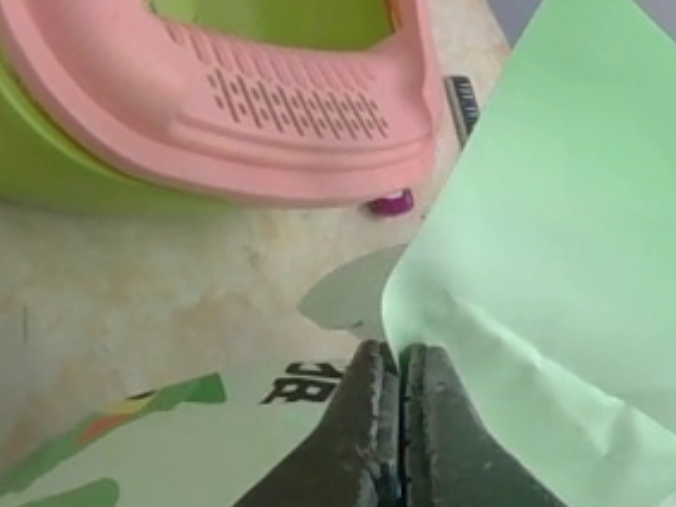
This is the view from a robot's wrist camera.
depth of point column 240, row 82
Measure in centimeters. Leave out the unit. 41.6
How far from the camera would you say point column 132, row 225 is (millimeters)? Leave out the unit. 478
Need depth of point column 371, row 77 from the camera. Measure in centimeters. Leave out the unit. 50.2
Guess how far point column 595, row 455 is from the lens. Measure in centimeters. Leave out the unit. 16.1
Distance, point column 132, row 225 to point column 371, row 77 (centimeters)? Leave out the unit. 13.4
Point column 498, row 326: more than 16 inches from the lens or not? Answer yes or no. No
